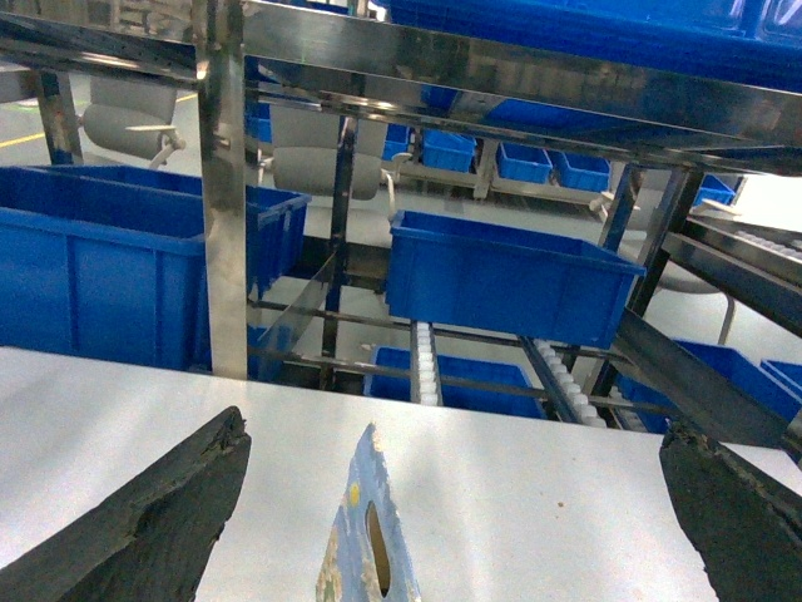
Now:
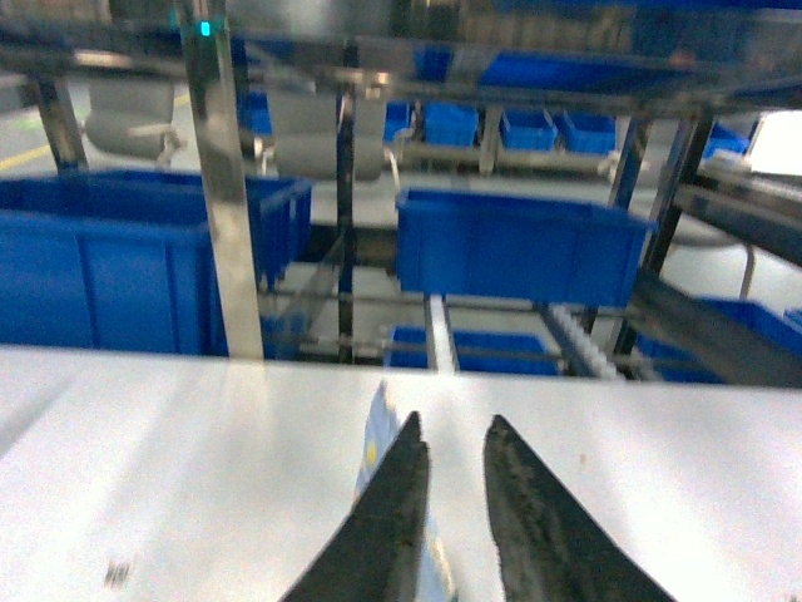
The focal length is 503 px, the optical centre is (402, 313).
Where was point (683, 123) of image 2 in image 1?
[676, 173]
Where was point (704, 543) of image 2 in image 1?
[677, 601]
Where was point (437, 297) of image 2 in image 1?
[424, 325]
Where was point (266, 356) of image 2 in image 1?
[249, 374]
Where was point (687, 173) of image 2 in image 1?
[676, 221]
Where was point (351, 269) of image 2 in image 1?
[340, 287]
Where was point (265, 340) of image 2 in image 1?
[249, 356]
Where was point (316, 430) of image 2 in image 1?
[295, 456]
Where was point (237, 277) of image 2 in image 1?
[228, 293]
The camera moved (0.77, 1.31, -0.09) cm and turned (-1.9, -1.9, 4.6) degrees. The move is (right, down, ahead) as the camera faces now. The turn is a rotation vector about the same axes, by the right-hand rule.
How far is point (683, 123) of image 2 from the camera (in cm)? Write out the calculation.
Match in image 1: (676, 173)
Lens distortion: small
Without the rotation = (676, 173) rotated by (1.9, 1.9, -4.6) degrees = (688, 129)
Parallax in y = 129 - 123 = 6 px, too small to triangulate
Depth by eye ≈ 106.8 cm
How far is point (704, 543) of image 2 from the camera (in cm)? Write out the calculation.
Match in image 1: (677, 601)
Lens distortion: small
Without the rotation = (677, 601) rotated by (1.9, 1.9, -4.6) degrees = (716, 561)
Parallax in y = 561 - 543 = 18 px
Pixels from centre = 561 - 313 = 248 px
Depth = (focal length · move down - pixels from centre · move ahead) / parallax = (503 · 1.31 - 248 · (-0.09)) / 18 = (658.93 - (-22.32)) / 18 = 681.25 / 18 = 37.8 cm
